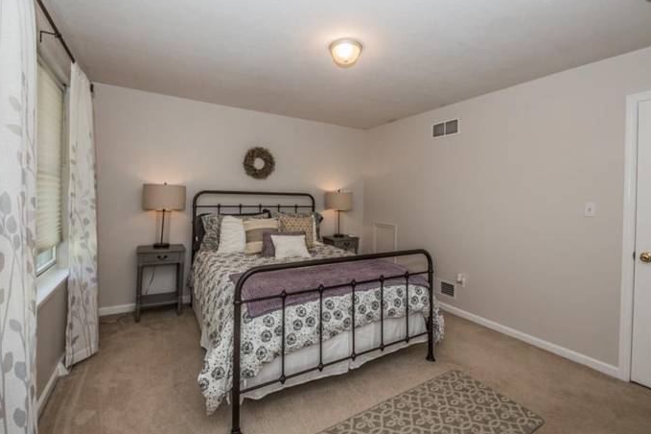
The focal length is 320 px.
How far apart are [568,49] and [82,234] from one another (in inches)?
155

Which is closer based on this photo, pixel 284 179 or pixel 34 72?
pixel 34 72

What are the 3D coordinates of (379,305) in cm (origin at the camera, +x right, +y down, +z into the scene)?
(40, 65, 240)

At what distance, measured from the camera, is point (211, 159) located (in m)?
3.95

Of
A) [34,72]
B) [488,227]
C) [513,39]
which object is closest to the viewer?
[34,72]

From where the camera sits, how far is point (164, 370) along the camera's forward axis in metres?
2.48

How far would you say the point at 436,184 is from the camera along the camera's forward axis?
3871 mm

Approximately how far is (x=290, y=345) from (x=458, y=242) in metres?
2.40

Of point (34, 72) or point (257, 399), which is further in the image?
point (257, 399)

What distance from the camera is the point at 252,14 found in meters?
1.96

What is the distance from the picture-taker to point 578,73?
260 cm

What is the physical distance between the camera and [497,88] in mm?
3135

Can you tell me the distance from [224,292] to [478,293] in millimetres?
2631

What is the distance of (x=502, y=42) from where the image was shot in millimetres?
2239

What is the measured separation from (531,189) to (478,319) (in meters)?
1.45

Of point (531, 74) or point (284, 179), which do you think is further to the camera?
point (284, 179)

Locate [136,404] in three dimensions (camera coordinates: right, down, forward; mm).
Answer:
(-1174, 1160, 2073)

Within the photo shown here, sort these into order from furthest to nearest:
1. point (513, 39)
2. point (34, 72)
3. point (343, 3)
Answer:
point (513, 39)
point (343, 3)
point (34, 72)

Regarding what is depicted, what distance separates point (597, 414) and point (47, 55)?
425cm

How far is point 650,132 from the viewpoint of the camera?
7.42 feet

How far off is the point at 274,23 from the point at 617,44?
7.97 ft

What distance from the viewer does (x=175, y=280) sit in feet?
12.5

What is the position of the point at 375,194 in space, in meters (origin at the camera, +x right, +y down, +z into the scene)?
(0.76, -0.35, 4.86)
